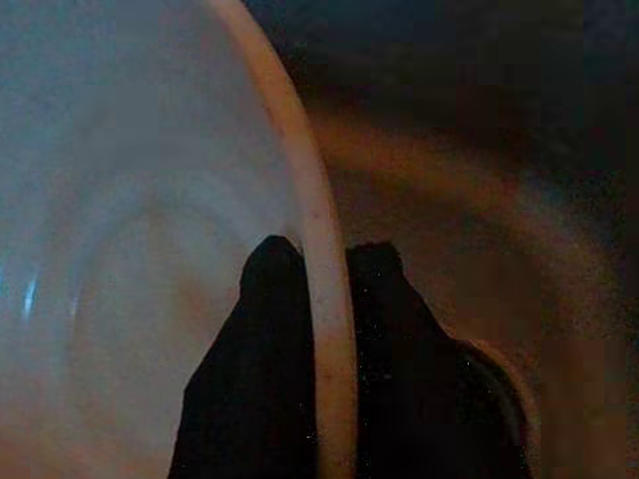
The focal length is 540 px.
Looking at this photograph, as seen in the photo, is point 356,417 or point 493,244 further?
point 493,244

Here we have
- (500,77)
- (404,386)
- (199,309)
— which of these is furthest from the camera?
(500,77)

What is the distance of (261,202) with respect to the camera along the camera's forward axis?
106 millimetres

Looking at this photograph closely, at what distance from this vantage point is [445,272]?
1.011 ft

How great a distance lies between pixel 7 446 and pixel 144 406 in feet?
0.154

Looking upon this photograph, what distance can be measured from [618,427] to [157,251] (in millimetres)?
234

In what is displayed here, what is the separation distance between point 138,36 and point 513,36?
196 millimetres

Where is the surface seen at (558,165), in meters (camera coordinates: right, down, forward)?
(0.122, -0.038, 0.281)

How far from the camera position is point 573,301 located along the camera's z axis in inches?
11.48

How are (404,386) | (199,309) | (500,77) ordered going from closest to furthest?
(404,386), (199,309), (500,77)

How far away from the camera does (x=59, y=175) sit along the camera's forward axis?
5.66 inches

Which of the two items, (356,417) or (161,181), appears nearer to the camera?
(356,417)

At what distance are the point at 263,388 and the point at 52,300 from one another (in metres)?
0.115

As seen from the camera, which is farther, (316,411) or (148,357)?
(148,357)

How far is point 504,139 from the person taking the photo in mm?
288

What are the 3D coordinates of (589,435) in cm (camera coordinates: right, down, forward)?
(12.6, 9.2, 26.2)

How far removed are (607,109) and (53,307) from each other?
24.6 centimetres

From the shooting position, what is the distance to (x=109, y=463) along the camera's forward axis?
0.458 ft

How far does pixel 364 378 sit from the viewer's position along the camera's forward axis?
6.6 cm

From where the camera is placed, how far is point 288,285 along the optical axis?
74mm

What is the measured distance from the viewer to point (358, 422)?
0.215ft

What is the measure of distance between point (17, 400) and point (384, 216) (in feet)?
0.706

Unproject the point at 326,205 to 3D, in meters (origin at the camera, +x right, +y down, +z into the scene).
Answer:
(0.001, -0.005, 0.070)
